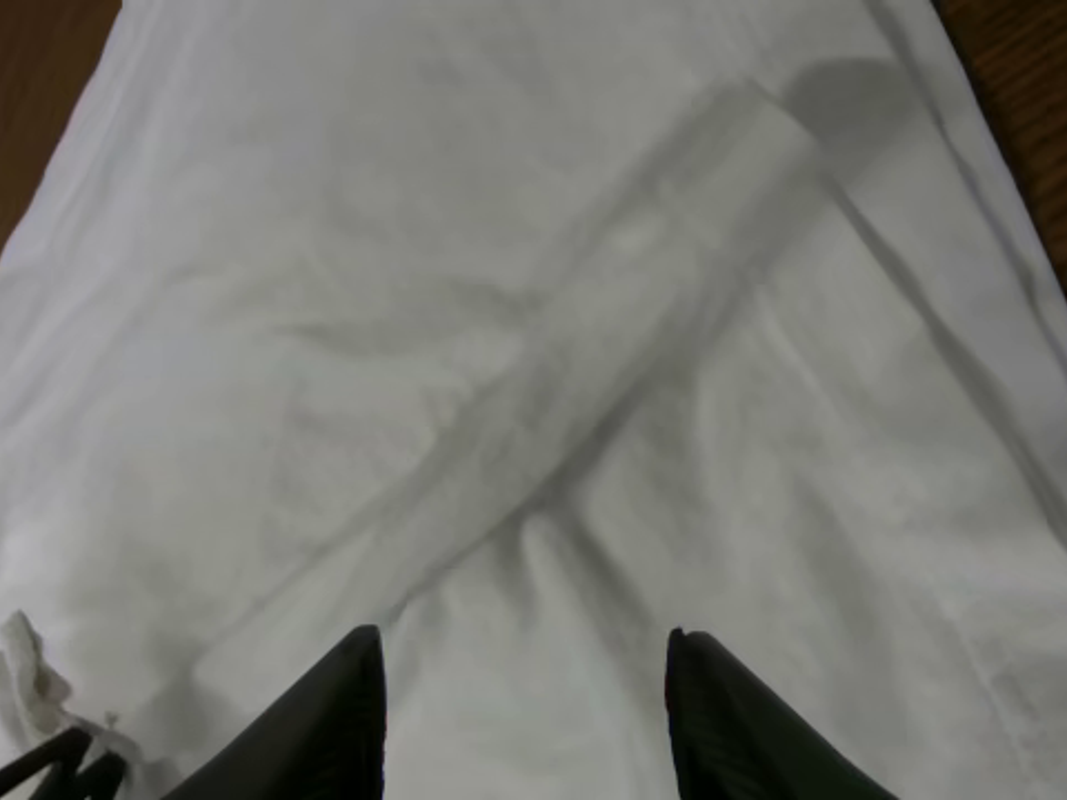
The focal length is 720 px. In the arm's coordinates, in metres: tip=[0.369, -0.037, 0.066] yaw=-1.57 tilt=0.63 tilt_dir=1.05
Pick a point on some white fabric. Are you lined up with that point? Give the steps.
White fabric: pixel (496, 343)
Where the gripper would land if lowered straight down: (734, 517)
Error right in the image ≈ -0.066 m
Error up in the image ≈ 0.036 m
Image right, in the arm's axes = (cos(yaw), sin(yaw)) = (cos(-1.57), sin(-1.57)) = (0.001, -1.000)
Image up, in the arm's axes = (-sin(yaw), cos(yaw)) = (1.000, 0.001)
Move = error right · image right + error up · image up = -0.066 · (0.001, -1.000) + 0.036 · (1.000, 0.001) = (0.036, 0.066) m
Target = tip + move = (0.369, -0.037) + (0.036, 0.066) = (0.405, 0.029) m
Length of the move = √(0.036² + 0.066²) = 0.075 m
Lined up (within 0.02 m)? 0.075 ≥ 0.02, so no
